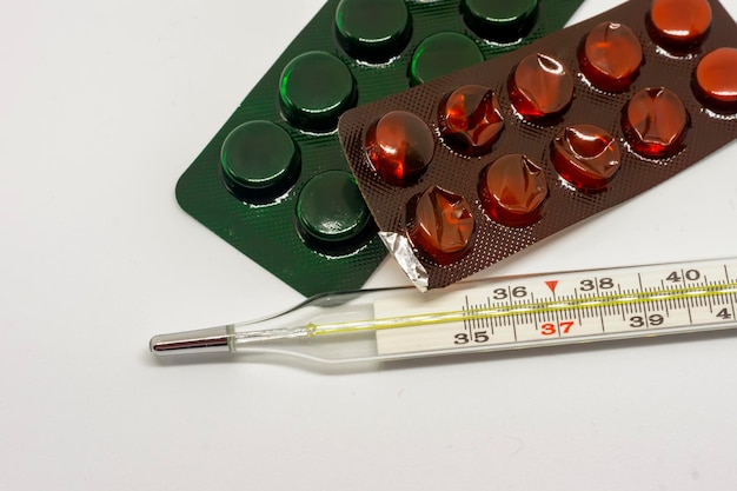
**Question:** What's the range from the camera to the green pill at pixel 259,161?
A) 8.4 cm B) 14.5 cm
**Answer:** B)

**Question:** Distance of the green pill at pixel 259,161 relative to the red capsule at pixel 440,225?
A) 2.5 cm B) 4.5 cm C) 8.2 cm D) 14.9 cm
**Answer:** A)

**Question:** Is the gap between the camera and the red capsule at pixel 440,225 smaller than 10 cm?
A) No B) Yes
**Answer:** A)

